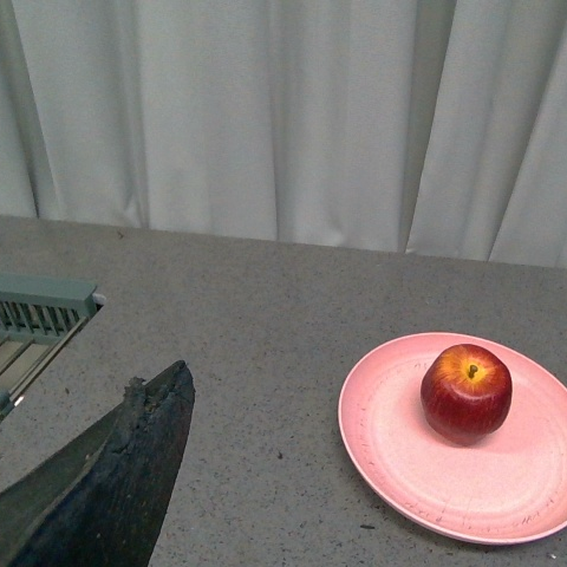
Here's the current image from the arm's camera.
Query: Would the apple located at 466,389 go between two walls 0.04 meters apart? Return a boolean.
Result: False
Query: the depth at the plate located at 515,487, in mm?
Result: About 393 millimeters.
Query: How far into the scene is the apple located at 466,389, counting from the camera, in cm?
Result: It's roughly 39.2 centimeters from the lens.
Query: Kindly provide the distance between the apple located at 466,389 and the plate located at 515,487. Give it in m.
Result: That's roughly 0.093 meters.
